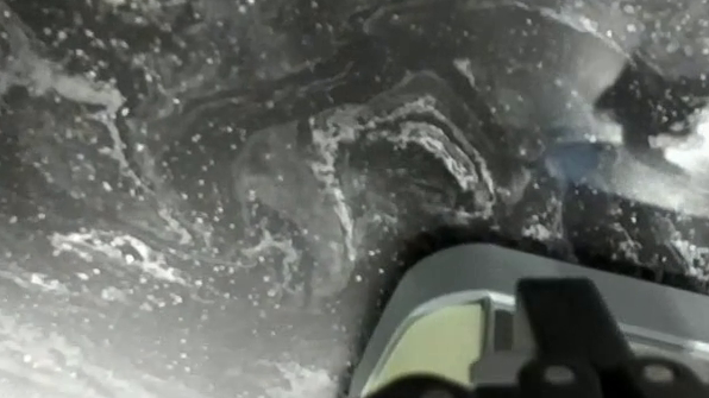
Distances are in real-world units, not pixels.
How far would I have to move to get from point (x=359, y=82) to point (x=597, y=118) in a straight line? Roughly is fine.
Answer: That's roughly 0.06 meters.
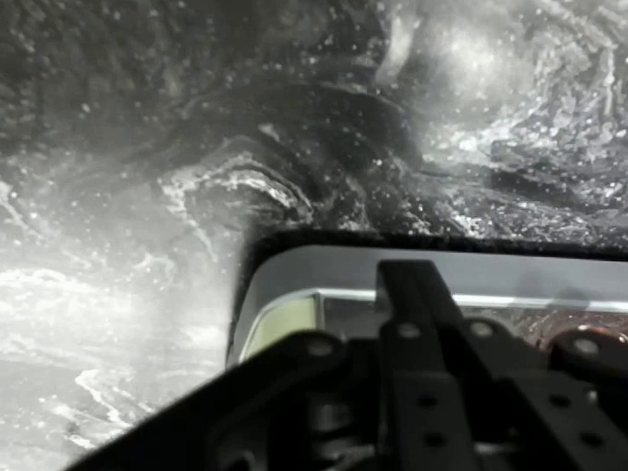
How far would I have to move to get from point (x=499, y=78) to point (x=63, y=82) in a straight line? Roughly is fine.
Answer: That's roughly 0.12 meters.
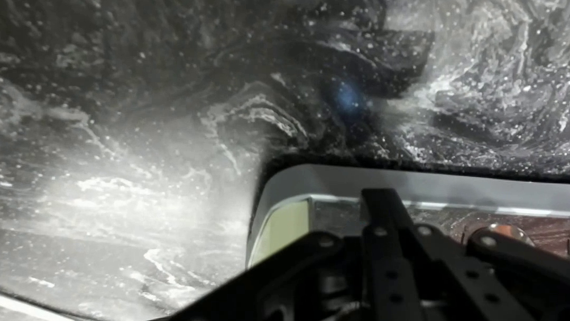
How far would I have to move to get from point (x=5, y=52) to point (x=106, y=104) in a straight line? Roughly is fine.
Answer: That's roughly 0.04 meters.
